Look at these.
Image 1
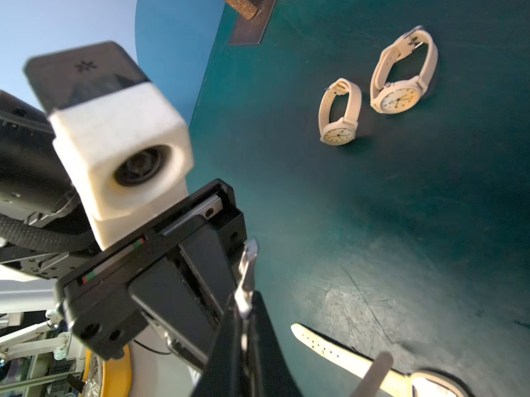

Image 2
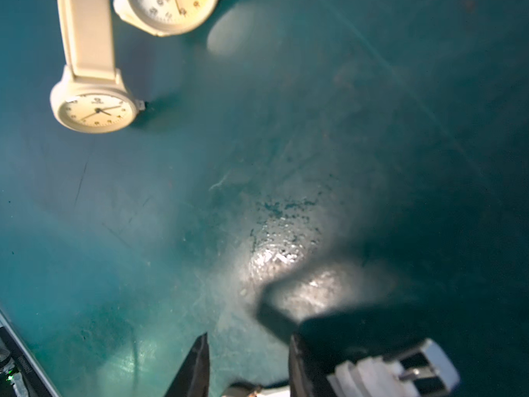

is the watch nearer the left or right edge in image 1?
right

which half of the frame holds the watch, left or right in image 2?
left

